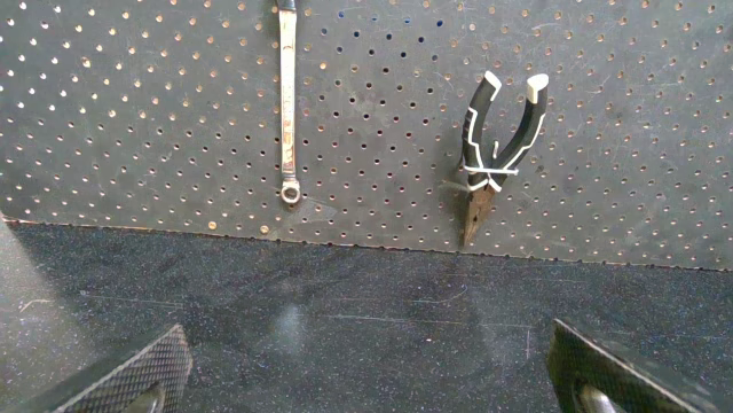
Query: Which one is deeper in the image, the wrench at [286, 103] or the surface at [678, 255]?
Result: the surface at [678, 255]
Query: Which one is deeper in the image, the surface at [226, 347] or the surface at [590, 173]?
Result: the surface at [590, 173]
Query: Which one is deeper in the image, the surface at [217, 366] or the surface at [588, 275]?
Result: the surface at [588, 275]
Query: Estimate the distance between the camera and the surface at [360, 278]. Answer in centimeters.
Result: That's 33.8 centimeters.
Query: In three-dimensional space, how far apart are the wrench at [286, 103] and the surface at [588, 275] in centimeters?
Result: About 32.8 centimeters, straight-line.
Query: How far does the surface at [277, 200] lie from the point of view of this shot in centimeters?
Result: It's about 35.7 centimeters away.
